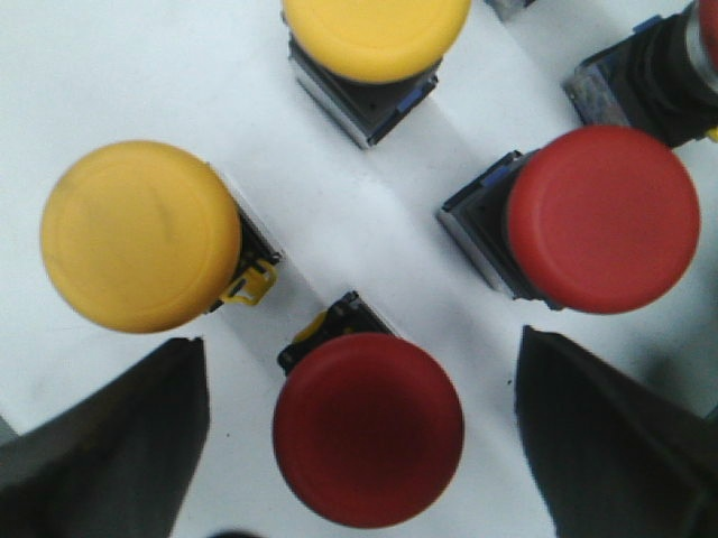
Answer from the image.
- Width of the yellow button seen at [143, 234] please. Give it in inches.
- 1.5in or so.
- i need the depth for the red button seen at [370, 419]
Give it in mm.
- That's 109mm.
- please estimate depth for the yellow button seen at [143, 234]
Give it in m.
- 0.107m.
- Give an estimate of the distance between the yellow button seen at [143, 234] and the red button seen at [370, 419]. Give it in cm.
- My estimate is 5.7cm.
